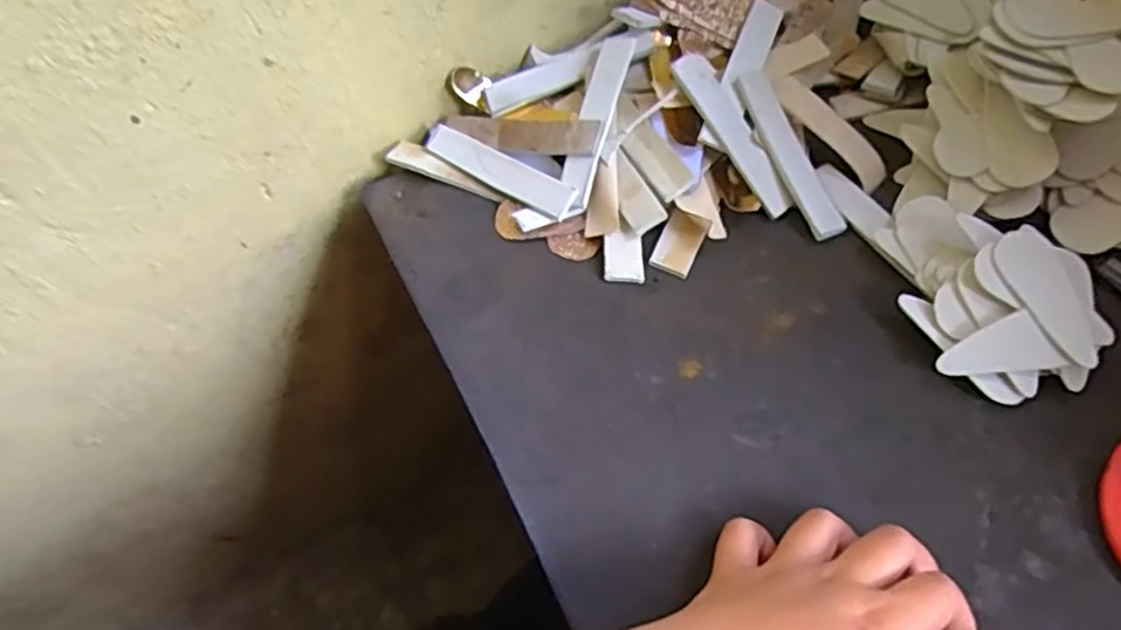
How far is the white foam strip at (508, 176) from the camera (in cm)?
42.6
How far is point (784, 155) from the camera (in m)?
0.409
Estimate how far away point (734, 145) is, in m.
0.417
